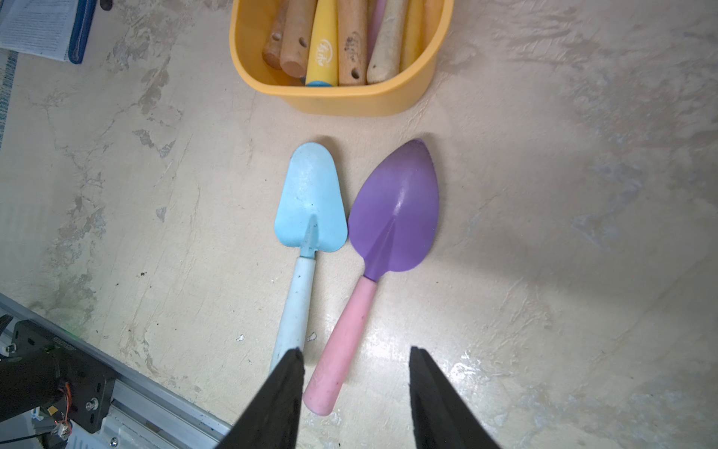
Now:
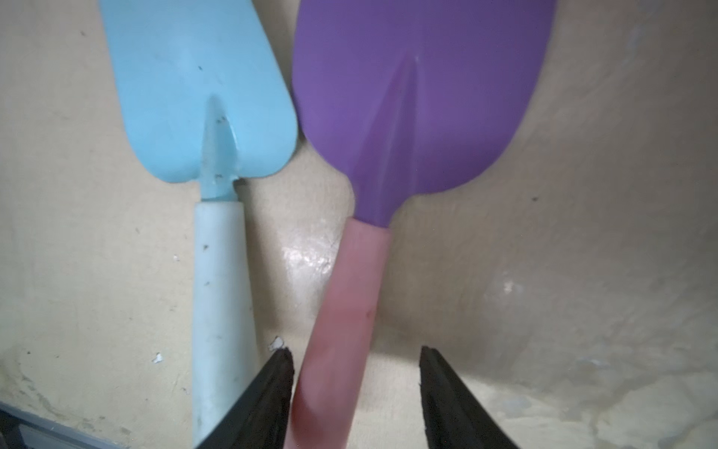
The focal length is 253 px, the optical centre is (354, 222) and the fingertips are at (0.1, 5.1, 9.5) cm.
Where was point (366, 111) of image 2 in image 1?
[374, 234]
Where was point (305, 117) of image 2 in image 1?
[350, 232]
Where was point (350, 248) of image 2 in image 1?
[359, 287]
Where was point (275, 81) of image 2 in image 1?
[341, 215]
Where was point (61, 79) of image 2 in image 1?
[248, 193]
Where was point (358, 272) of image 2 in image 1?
[361, 298]
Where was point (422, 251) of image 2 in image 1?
[390, 297]
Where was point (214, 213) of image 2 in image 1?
[306, 262]
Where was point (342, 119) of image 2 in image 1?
[365, 235]
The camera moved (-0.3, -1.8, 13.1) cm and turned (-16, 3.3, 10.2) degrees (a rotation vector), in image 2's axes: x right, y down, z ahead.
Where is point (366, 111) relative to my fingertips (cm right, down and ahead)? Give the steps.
Same point in image 1: (374, 234)
Lens distortion: small, but non-square pixels can throw off triangulation
Depth ≈ 8.6 cm
Right of the camera ≈ 0.4 cm
Down from the camera ≈ -3.5 cm
Offset = (right, down, depth) − fingertips = (0.4, -3.5, 8.6) − (0.1, 5.1, 9.5) = (0.3, -8.6, -0.9) cm
Is that point where the fingertips would close? no
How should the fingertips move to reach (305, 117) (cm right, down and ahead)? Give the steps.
Same point in image 1: (350, 232)
Lens distortion: small, but non-square pixels can throw off triangulation
Depth ≈ 8.9 cm
Right of the camera ≈ -1.7 cm
Down from the camera ≈ -3.4 cm
Offset = (right, down, depth) − fingertips = (-1.7, -3.4, 8.9) − (0.1, 5.1, 9.5) = (-1.8, -8.5, -0.6) cm
Is that point where the fingertips would close? no
